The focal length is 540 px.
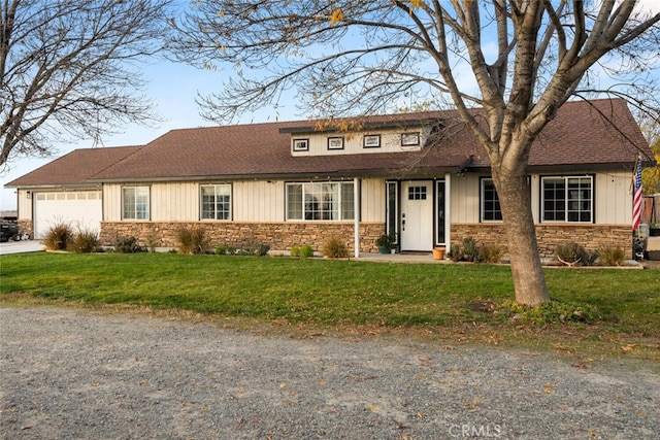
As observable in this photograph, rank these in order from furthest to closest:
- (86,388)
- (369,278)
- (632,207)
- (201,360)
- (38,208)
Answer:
(38,208) → (632,207) → (369,278) → (201,360) → (86,388)

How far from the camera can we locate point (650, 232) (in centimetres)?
2133

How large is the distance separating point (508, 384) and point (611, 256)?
10.3 m

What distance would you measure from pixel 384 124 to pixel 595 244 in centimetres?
698

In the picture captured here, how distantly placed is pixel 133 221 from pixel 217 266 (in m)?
7.94

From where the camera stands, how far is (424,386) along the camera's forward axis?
4.76m

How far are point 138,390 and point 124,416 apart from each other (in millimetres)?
639

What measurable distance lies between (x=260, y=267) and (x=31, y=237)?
57.2ft

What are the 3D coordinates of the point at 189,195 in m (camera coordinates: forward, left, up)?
(19.39, 5.04, 0.89)

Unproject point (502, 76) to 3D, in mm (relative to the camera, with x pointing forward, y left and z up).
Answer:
(8758, -2796, 2320)

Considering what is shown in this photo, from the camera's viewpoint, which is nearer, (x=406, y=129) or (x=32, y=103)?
(x=32, y=103)

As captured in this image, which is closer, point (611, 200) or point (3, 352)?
point (3, 352)

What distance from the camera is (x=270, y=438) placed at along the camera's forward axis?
3.71 meters

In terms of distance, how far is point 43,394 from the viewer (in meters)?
4.65

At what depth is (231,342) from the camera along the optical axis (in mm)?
6535

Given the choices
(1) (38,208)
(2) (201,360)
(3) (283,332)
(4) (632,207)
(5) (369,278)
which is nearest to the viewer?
(2) (201,360)

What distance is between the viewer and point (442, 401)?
4.38m

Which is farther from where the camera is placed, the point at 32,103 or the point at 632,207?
the point at 632,207

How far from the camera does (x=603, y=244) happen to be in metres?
14.6

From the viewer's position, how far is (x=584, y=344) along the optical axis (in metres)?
6.34

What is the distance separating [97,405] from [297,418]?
1663 mm

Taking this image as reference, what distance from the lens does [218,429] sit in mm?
3869

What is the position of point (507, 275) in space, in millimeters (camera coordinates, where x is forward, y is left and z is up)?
(11602, -3814, -1194)
